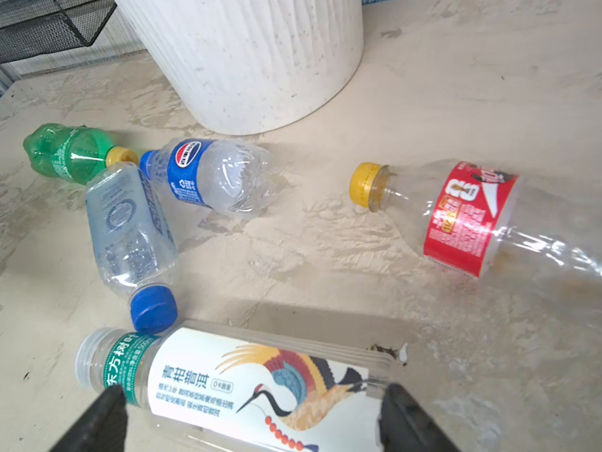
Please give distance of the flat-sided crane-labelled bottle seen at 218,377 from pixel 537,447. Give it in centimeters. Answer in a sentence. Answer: From the flat-sided crane-labelled bottle seen at 218,377 to pixel 537,447 it is 16.0 cm.
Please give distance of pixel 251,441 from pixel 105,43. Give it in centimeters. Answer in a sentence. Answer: From pixel 251,441 to pixel 105,43 it is 65.3 cm.
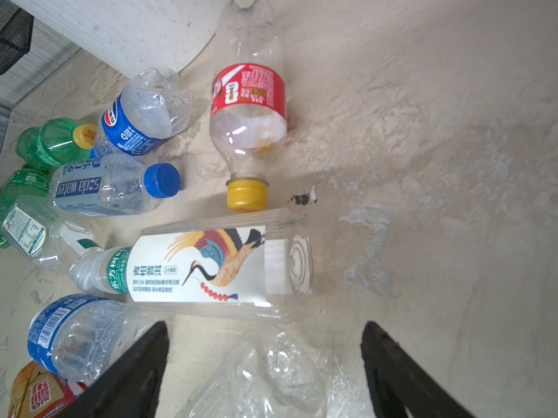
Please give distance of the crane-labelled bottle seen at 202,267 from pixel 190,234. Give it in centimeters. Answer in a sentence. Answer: From the crane-labelled bottle seen at 202,267 to pixel 190,234 it is 2.3 cm.
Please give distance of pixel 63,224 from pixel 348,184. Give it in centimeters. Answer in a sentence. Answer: From pixel 63,224 to pixel 348,184 it is 30.9 cm.
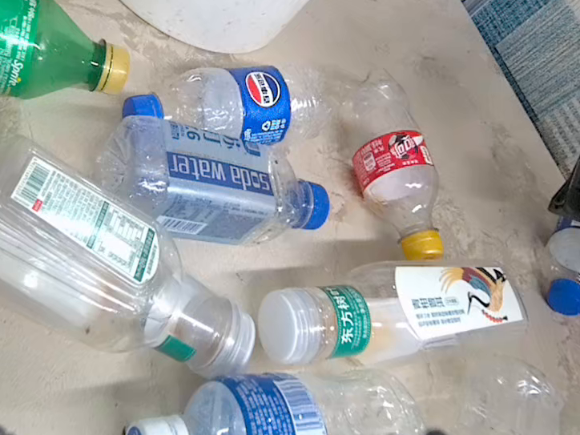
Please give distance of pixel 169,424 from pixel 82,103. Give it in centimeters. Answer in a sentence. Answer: From pixel 169,424 to pixel 82,103 it is 20.2 cm.
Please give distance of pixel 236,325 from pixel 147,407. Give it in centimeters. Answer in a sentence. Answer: From pixel 236,325 to pixel 147,407 it is 6.2 cm.
